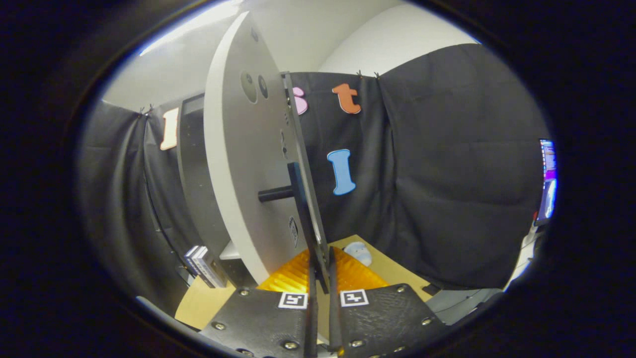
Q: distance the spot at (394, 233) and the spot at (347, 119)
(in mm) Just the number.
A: 1096
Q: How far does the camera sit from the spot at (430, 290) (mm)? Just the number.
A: 381
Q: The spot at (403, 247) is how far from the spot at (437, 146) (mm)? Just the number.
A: 973
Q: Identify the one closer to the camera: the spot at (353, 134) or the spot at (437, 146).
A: spot at (437, 146)
